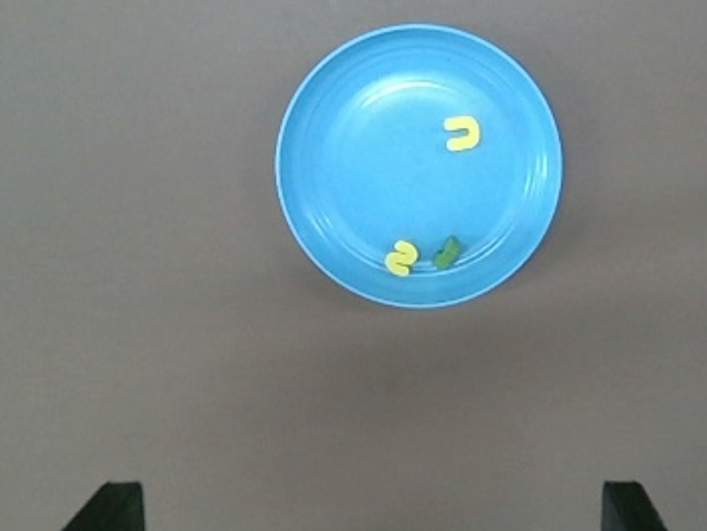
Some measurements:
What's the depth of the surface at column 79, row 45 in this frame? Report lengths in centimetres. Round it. 56 cm
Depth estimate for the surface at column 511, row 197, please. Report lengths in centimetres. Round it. 54 cm
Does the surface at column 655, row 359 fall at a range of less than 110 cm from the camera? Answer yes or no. Yes
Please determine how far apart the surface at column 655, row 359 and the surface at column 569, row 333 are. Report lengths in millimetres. 69 mm
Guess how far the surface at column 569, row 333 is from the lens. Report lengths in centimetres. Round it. 57 cm
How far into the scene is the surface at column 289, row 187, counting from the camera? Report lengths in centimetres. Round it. 55 cm
